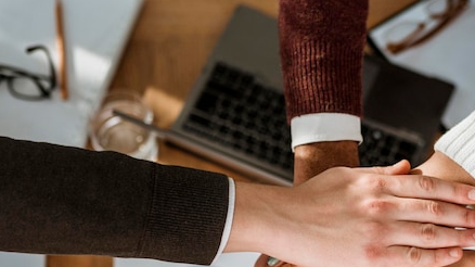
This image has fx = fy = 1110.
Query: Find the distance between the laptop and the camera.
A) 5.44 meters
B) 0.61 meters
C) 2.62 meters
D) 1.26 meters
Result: D)
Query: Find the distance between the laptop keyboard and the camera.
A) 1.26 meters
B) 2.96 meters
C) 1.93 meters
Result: A)
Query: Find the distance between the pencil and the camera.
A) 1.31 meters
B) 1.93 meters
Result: A)
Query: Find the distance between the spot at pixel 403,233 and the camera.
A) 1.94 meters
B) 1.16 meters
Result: B)
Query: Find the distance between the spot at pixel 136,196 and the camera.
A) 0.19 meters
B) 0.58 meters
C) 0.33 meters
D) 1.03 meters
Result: D)
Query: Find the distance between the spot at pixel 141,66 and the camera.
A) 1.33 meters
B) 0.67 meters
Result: A)
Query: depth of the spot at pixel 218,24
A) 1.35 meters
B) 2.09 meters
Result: A)
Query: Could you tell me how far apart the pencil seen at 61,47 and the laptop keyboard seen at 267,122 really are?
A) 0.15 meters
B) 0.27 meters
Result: B)
